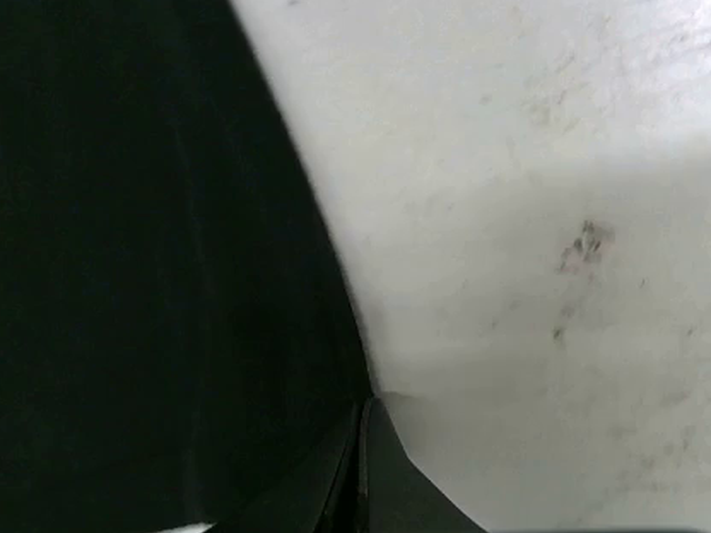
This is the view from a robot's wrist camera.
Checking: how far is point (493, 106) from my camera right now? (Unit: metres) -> roughly 0.126 metres
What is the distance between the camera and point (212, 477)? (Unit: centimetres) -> roughly 17.8 centimetres
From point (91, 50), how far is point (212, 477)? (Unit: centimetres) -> roughly 11.1 centimetres
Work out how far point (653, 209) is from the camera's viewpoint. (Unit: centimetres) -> roughly 11.5 centimetres
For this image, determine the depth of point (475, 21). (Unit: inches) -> roughly 4.9 inches
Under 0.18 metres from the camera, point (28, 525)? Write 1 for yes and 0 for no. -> 0
